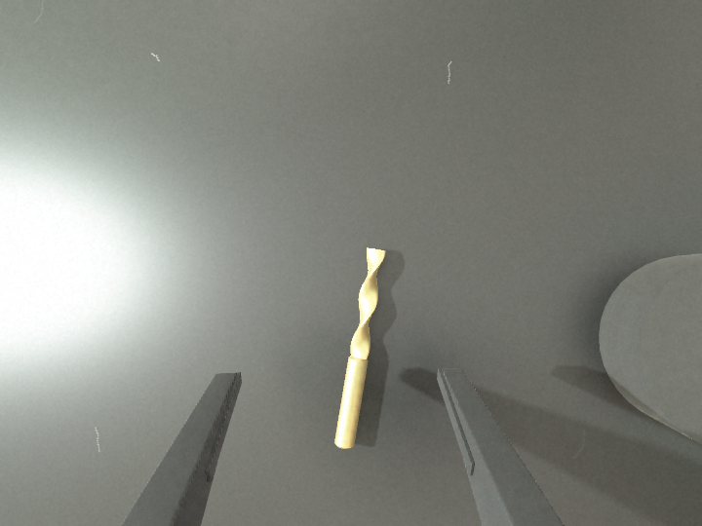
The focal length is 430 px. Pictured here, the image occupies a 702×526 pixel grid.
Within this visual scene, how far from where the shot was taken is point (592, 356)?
0.163m

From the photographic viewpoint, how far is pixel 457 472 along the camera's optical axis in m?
0.167

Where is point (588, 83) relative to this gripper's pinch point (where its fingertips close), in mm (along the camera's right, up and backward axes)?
(95, 106, -29)

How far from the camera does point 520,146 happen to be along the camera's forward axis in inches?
6.66

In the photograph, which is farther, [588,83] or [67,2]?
[67,2]

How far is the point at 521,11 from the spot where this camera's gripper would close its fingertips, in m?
0.157

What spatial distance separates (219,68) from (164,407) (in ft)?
0.481

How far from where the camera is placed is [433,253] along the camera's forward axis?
171mm

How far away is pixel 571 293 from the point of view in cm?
16.4

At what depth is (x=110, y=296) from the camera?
187mm

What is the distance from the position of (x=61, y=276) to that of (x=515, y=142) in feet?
0.657

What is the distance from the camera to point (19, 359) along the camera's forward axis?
19.1 centimetres

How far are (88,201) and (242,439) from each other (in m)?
0.124

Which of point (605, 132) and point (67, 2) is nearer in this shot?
point (605, 132)

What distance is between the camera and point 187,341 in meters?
0.182

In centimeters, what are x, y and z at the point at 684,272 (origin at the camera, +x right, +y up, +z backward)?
(10.3, -0.3, -13.3)

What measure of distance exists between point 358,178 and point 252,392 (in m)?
0.098

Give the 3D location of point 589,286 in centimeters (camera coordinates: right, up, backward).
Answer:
(9.0, -0.9, -16.4)

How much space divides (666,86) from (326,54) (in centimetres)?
13.3

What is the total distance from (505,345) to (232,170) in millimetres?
132

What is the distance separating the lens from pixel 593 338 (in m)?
0.163

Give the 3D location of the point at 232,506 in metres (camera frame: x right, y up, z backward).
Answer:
(-0.049, -0.100, -0.177)

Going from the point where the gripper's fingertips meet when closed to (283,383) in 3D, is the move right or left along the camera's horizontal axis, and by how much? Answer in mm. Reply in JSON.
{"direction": "left", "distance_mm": 24}
